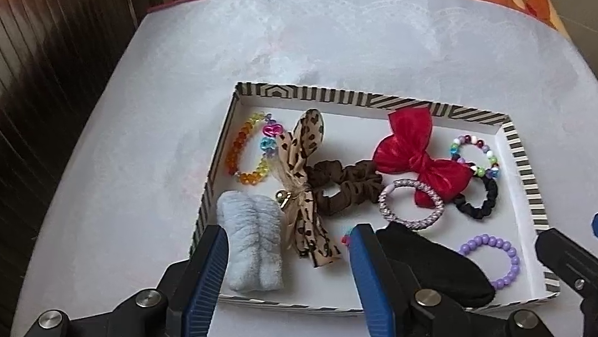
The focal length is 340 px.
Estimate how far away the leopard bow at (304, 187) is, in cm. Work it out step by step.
Physical span ≈ 12.8 cm
Edges: (296, 125), (314, 266)
Apparent span = sqrt((314 - 296)^2 + (266 - 125)^2) = 142 px
Distance from the camera = focal length * physical span / apparent span = 340 * 12.8 / 142 = 30.6 cm
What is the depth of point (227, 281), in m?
0.24
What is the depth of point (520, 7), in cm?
45.5
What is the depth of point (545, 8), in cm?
49.3
